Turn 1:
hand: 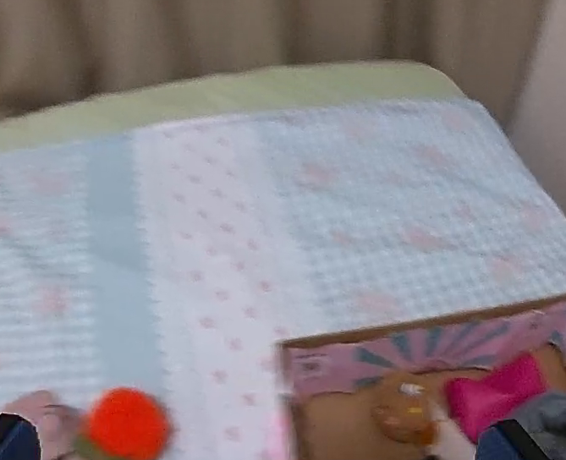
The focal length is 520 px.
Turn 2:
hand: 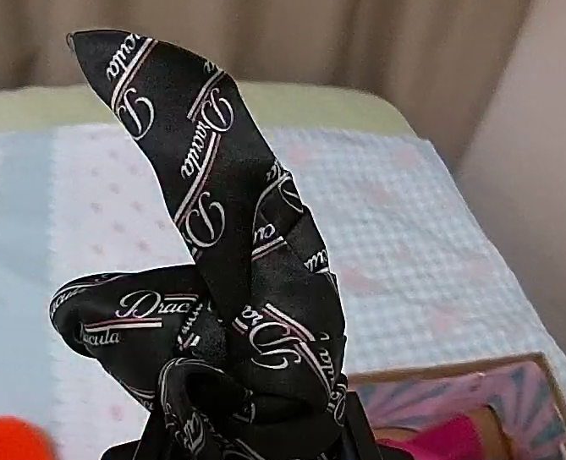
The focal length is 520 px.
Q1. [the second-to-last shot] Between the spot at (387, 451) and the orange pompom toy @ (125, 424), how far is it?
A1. 24 cm.

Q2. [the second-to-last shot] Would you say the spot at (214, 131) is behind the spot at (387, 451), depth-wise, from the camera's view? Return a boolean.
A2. True

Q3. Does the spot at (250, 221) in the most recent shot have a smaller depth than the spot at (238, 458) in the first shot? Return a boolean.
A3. True

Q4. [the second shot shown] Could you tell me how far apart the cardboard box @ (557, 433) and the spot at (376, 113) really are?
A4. 61 cm.

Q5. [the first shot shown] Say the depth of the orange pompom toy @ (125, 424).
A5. 43 cm.

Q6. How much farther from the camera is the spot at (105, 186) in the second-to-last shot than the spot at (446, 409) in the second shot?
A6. 26 cm.

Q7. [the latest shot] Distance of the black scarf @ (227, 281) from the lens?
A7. 10 cm.

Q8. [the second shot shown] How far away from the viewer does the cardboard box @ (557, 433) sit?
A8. 35 cm.

